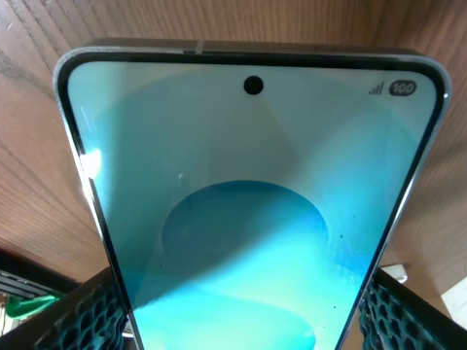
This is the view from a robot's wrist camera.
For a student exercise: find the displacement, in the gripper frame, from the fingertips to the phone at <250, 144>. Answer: That's 0.003 m right, 0.050 m up and 0.010 m back.
